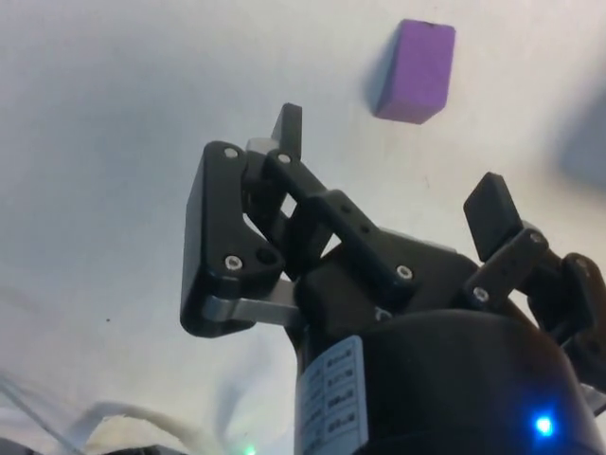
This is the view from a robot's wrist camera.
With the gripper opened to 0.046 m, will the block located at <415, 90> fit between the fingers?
yes
